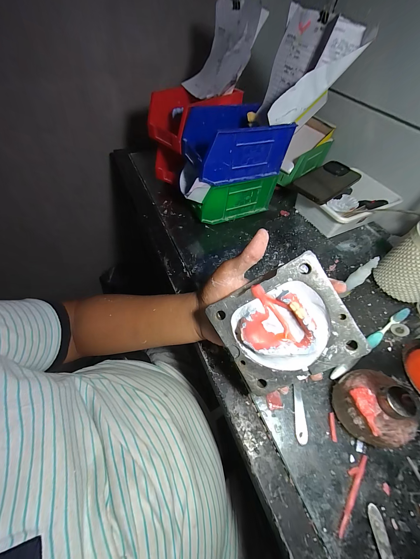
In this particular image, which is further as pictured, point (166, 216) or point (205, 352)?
point (166, 216)

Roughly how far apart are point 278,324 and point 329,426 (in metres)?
0.147

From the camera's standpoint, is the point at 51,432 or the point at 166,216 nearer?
the point at 51,432

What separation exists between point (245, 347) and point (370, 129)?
0.542 m

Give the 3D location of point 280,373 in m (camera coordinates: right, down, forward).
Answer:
(0.076, 0.101, 0.234)

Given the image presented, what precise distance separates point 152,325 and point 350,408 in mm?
258

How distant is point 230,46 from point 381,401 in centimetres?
56.8

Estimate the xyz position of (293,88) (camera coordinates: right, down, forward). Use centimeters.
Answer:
(11.5, -26.3, 30.0)

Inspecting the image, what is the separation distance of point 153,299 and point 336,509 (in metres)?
0.315

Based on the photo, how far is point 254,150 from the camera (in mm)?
363

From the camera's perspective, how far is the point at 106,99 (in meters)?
0.582

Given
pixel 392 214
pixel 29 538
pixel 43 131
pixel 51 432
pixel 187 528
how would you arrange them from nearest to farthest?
pixel 29 538 < pixel 51 432 < pixel 187 528 < pixel 392 214 < pixel 43 131

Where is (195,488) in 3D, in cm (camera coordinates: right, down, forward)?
(-1.6, 23.7, 24.6)

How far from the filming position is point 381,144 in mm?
455

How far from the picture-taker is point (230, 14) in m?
0.365

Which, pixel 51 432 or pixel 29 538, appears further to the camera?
pixel 51 432

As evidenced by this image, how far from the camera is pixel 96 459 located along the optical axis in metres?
0.221

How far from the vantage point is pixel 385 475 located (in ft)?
0.784

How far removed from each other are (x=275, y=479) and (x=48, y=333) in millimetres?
335

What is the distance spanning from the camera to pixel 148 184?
504 millimetres

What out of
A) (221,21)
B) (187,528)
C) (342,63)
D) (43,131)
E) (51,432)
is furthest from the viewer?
(43,131)

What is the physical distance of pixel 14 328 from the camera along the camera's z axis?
10.56 inches

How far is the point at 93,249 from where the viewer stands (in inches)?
34.14
